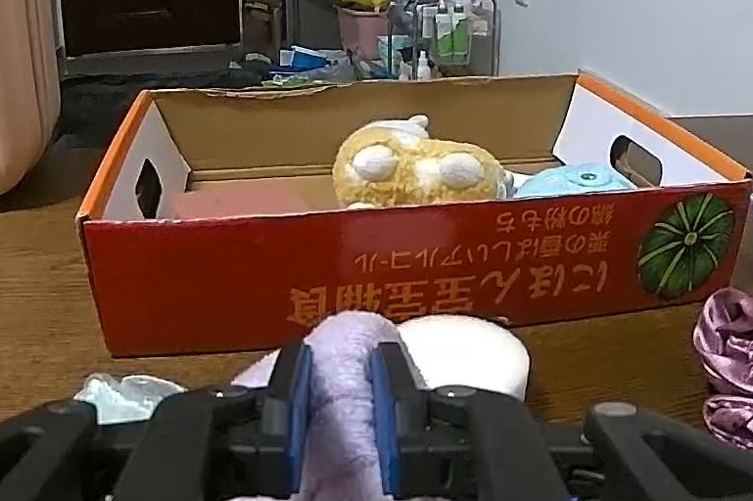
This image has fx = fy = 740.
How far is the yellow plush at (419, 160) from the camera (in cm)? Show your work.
True size ≈ 9.4 cm
Endpoints: (334, 166), (492, 155)
Apparent size = sqrt((492 - 334)^2 + (166 - 155)^2) = 158 px
Distance from the camera = focal length * true size / apparent size = 740 * 9.4 / 158 = 44.0 cm
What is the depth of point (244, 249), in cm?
31.1
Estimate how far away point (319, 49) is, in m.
3.089
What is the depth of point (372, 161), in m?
0.426
